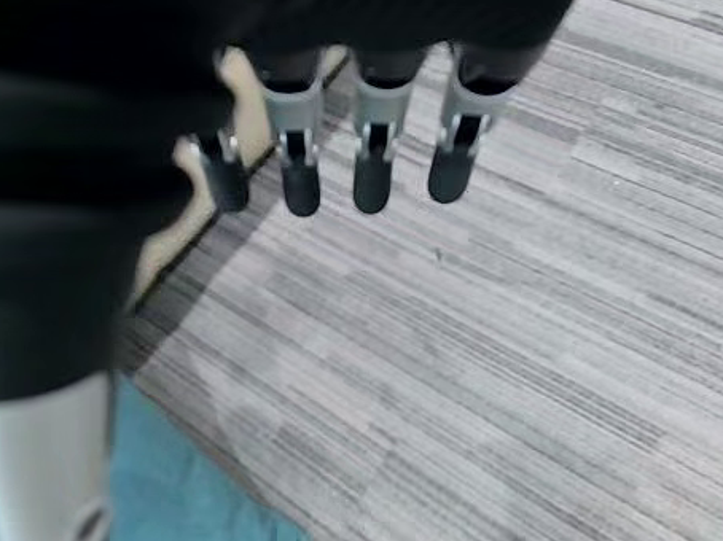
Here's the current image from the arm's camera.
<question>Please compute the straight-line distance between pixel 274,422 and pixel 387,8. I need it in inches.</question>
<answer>Going straight from pixel 274,422 to pixel 387,8 covers 21.3 inches.</answer>
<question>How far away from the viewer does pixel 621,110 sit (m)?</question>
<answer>Measured from the camera, pixel 621,110 is 0.727 meters away.</answer>
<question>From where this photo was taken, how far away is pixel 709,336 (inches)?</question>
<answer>The range from the camera to pixel 709,336 is 22.5 inches.</answer>
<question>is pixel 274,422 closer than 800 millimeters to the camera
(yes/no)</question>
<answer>yes</answer>
